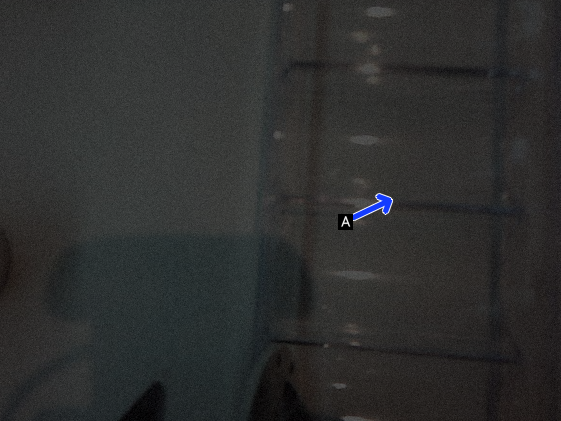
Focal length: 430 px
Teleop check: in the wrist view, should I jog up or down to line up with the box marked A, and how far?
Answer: up 0.8 inches
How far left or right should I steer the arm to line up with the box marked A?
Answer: right 1.9 inches
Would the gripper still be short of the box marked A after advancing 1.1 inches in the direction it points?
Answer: yes
